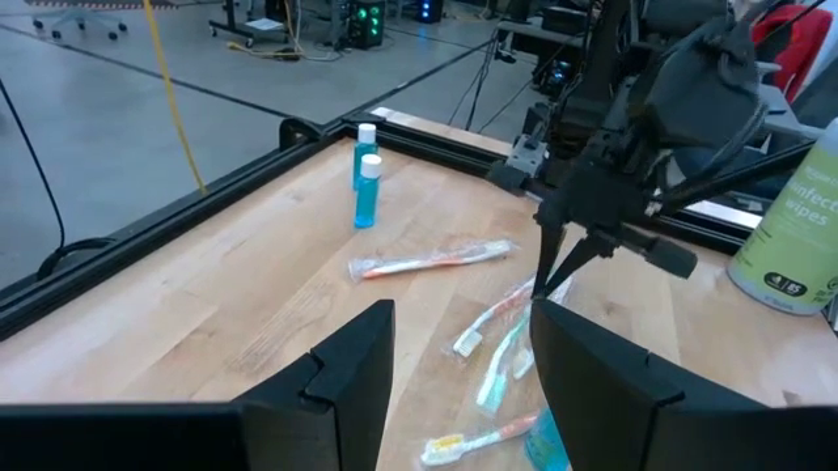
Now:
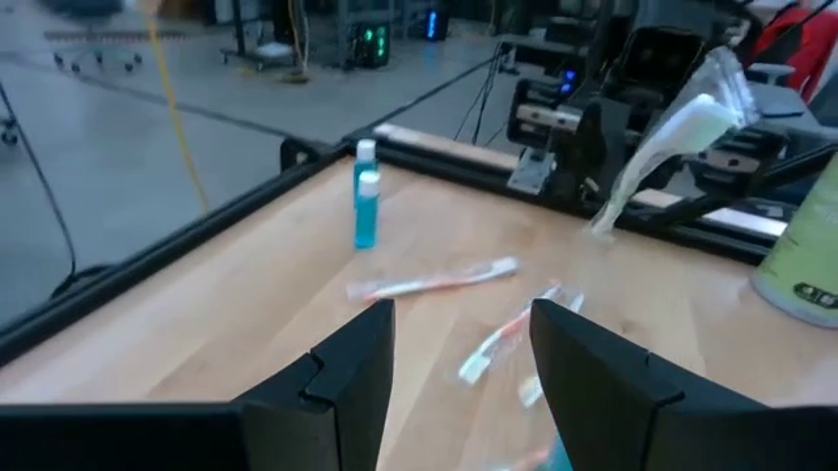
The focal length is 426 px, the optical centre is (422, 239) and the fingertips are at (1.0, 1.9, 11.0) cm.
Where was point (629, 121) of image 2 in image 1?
[625, 117]
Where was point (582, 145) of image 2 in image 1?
[578, 140]
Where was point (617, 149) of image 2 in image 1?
[609, 142]
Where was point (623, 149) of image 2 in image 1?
[615, 143]
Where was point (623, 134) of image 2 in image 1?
[618, 128]
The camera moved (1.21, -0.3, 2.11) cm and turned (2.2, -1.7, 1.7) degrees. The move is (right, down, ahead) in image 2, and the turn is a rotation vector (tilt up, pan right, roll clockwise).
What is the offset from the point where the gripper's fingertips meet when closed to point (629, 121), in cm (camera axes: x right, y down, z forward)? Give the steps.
Match in image 1: (625, 117)
Lens distortion: small
Corrected for the turn = (625, 117) rotated by (-2.2, 1.7, -1.7) degrees = (635, 127)
Parallax in x = 635 - 629 = 6 px, too small to triangulate
Depth ≈ 30.2 cm
Right of the camera ≈ 14.8 cm
Down from the camera ≈ -8.5 cm
Offset = (right, down, depth) - fingertips = (14.8, -8.5, 30.2) - (1.0, 1.9, 11.0) = (13.8, -10.4, 19.2) cm
Would closing now pinch that exact spot? no
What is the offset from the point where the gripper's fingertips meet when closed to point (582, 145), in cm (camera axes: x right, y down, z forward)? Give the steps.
Match in image 1: (578, 140)
Lens distortion: small
Corrected for the turn = (578, 140) rotated by (-2.2, 1.7, -1.7) degrees = (588, 151)
Parallax in x = 588 - 582 = 6 px, too small to triangulate
Depth ≈ 31.9 cm
Right of the camera = (x - centre x) * depth / focal length = (582 - 422) * 31.9 / 426 = 12.0 cm
Down from the camera = (y - centre y) * depth / focal length = (145 - 239) * 31.9 / 426 = -7.0 cm
Offset = (right, down, depth) - fingertips = (12.0, -7.0, 31.9) - (1.0, 1.9, 11.0) = (11.0, -8.9, 20.9) cm
Would closing now pinch that exact spot? no
